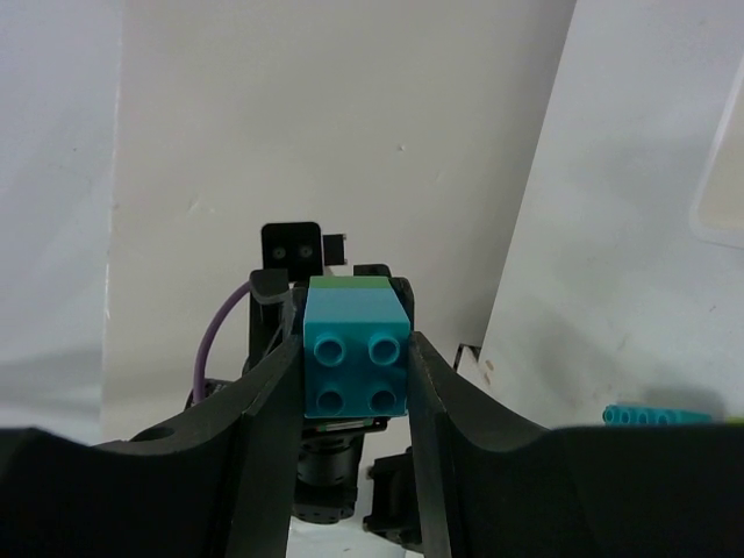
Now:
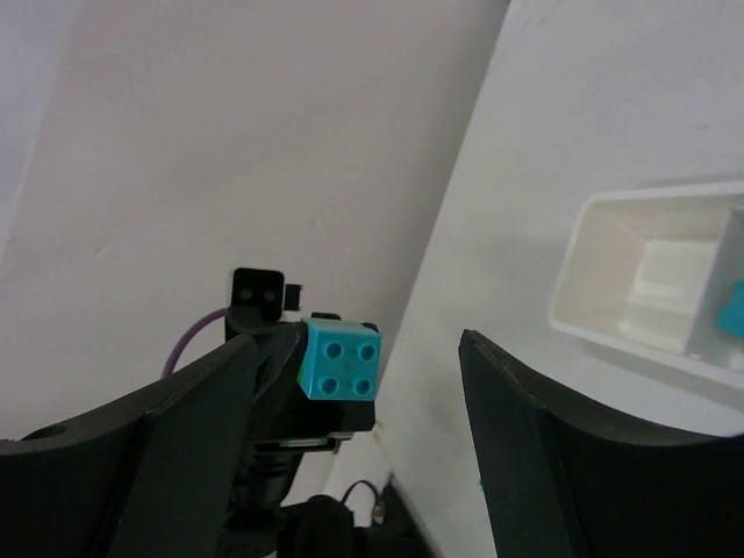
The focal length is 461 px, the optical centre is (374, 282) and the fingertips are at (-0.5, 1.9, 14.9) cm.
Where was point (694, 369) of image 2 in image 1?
out of view
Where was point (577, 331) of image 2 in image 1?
[729, 239]
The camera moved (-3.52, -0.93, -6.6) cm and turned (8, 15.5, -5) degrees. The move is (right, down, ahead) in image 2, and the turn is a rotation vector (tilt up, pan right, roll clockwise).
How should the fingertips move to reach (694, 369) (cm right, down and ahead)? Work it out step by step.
Same point in image 1: out of view, so can't triangulate
Estimated depth ≈ 21.6 cm
Right of the camera ≈ 15.2 cm
Down from the camera ≈ 4.1 cm
From the fingertips = (right, down, depth) - fingertips = (15.2, 4.1, 21.6) - (-0.5, 1.9, 14.9) = (15.7, 2.2, 6.7) cm
Between the fingers? no
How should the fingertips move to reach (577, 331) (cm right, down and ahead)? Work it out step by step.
Same point in image 1: (729, 239)
Lens distortion: small, but there's too little parallax to triangulate reliably
Estimated depth ≈ 29.3 cm
Right of the camera = (x - centre x) × depth / focal length = (577 - 374) × 29.3 / 461 = 12.9 cm
Down from the camera = (y - centre y) × depth / focal length = (331 - 282) × 29.3 / 461 = 3.1 cm
From the fingertips = (right, down, depth) - fingertips = (12.9, 3.1, 29.3) - (-0.5, 1.9, 14.9) = (13.4, 1.2, 14.4) cm
Between the fingers? no
